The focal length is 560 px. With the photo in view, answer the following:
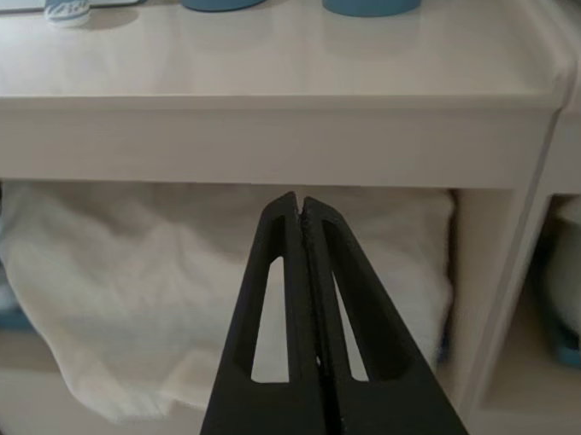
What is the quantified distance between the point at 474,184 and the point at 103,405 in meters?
0.66

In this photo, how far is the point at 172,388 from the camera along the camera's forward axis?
2.760 ft

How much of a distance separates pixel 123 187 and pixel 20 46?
0.30 meters

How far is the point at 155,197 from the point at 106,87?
0.33 m

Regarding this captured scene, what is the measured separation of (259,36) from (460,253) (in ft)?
1.32

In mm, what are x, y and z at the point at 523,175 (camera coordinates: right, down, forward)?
(224, -41, 553)

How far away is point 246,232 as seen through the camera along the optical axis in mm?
811

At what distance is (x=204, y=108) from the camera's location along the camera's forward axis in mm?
531

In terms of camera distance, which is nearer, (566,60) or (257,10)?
(566,60)

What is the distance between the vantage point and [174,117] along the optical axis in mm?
540

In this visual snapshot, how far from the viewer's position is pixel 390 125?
0.52 meters

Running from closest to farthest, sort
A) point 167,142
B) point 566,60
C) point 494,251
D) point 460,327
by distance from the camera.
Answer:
1. point 566,60
2. point 167,142
3. point 494,251
4. point 460,327

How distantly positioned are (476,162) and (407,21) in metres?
0.20

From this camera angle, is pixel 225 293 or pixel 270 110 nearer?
pixel 270 110

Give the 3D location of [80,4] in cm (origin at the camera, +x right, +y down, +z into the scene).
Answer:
(-26.0, -26.5, 68.1)

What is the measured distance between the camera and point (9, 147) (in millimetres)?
584

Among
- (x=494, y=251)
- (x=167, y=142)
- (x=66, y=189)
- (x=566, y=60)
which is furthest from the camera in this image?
(x=66, y=189)

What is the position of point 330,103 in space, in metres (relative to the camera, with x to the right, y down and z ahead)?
(0.036, -0.104, 0.515)

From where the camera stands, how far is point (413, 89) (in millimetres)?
510

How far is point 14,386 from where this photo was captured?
901 millimetres

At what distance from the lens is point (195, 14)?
0.70 meters

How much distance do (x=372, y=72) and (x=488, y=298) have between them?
31.0 cm
